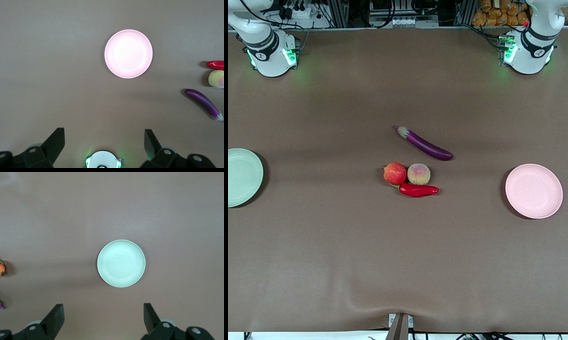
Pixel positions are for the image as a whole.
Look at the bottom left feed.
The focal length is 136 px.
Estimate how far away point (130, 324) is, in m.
0.687
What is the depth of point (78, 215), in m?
0.623
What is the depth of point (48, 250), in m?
0.639
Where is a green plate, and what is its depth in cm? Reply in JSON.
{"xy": [121, 263], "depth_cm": 64.4}
